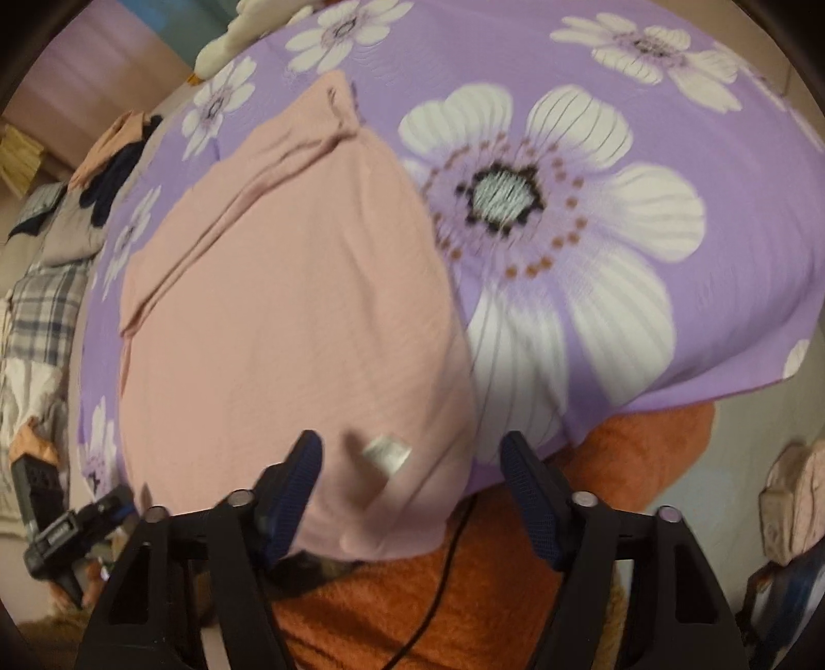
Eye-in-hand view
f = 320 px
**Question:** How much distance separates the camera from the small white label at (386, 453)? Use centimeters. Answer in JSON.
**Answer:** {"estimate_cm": 13.3}

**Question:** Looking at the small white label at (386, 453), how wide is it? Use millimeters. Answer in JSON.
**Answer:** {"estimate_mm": 17}

